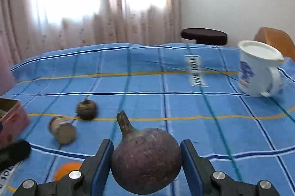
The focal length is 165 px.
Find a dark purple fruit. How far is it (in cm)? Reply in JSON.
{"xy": [147, 161], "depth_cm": 9.3}
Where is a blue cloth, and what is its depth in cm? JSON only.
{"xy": [251, 131], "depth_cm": 20.8}
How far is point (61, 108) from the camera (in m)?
0.29
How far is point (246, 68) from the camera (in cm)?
27.3
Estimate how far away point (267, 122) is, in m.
0.22
